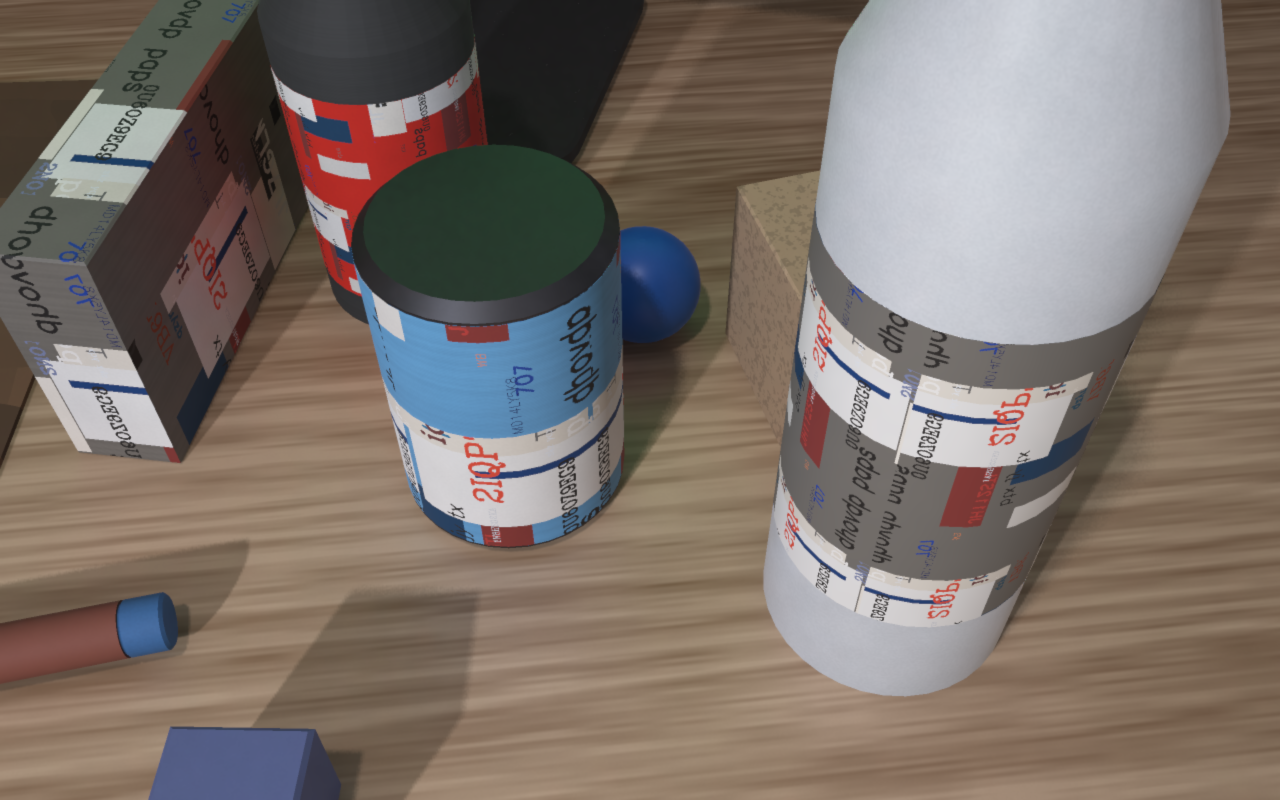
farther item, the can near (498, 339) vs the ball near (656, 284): the ball
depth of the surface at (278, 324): 45 cm
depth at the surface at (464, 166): 34 cm
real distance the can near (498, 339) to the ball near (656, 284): 12 cm
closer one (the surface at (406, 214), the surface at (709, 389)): the surface at (406, 214)
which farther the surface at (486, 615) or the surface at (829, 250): the surface at (486, 615)
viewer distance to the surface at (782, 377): 39 cm
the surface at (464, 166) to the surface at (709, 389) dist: 13 cm
